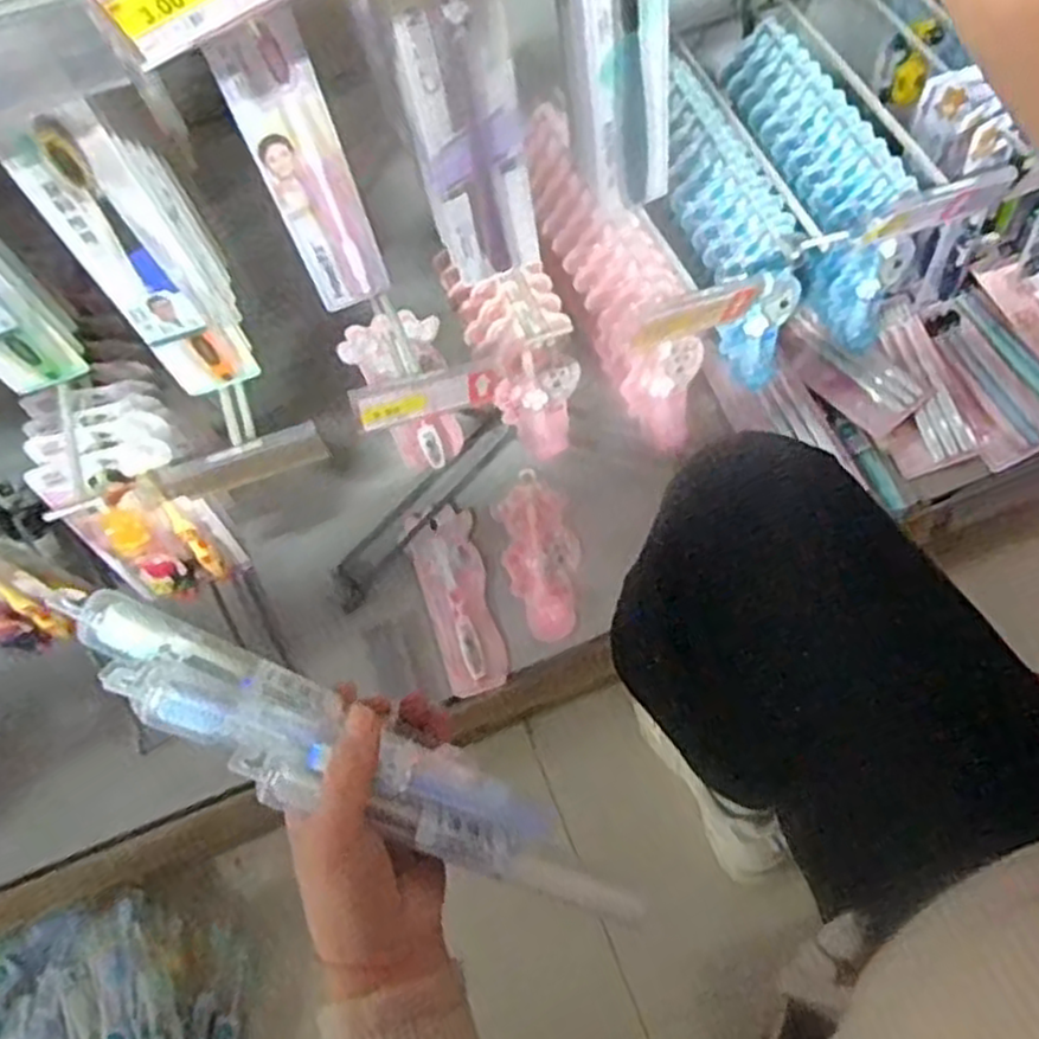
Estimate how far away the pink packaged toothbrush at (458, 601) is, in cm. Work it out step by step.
Edge pixels: (443, 508), (490, 691)
True size across the view ≈ 19.0 cm
Apparent size = √((490 − 443)² + (691 − 508)²) = 189 px
Focal length ≈ 860 px
Depth = focal length × true size ÷ apparent size = 860 × 19.0 ÷ 189 = 86.5 cm
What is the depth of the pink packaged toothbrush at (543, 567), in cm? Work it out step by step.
Edge pixels: (518, 477), (571, 637)
True size across the view ≈ 17.1 cm
Apparent size = √((571 − 518)² + (637 − 477)²) = 169 px
Depth = focal length × true size ÷ apparent size = 860 × 17.1 ÷ 169 = 87.0 cm
